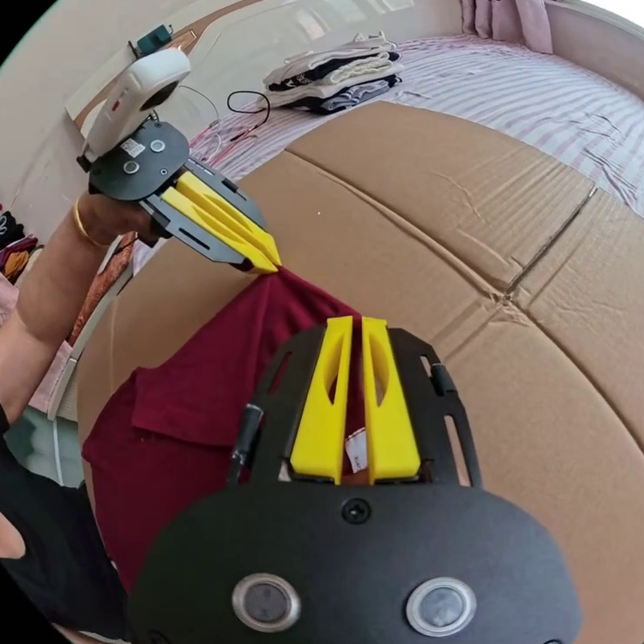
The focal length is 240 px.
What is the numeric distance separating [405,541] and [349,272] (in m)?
0.256

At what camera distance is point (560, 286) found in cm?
16.7

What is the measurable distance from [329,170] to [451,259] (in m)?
0.280

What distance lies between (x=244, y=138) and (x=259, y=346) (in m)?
0.773

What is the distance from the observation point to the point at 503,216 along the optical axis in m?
0.220

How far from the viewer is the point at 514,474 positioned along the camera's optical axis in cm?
13.1

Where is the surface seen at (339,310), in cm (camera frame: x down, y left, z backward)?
(-1.1, -1.7, -23.5)

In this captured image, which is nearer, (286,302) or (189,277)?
(286,302)

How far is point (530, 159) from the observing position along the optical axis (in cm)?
23.4

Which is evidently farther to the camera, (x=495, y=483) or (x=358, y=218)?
(x=358, y=218)

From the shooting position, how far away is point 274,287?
11.08 inches

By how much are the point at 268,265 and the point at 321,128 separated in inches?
18.07

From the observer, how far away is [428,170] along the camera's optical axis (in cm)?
29.5

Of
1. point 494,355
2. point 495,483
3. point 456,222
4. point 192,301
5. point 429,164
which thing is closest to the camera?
point 495,483

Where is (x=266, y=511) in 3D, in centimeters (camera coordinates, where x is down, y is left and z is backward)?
(4.2, 1.4, -4.5)

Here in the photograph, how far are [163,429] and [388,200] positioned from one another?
1.374 ft

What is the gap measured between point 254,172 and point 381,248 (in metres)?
0.412

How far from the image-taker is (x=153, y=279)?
1.511ft

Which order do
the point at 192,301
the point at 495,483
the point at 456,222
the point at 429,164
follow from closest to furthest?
1. the point at 495,483
2. the point at 456,222
3. the point at 429,164
4. the point at 192,301

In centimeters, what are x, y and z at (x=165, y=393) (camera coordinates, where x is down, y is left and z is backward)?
(9.2, 20.9, -28.4)

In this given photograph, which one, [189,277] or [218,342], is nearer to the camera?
[218,342]

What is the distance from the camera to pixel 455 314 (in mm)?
205

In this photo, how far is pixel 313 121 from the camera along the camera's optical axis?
557 mm
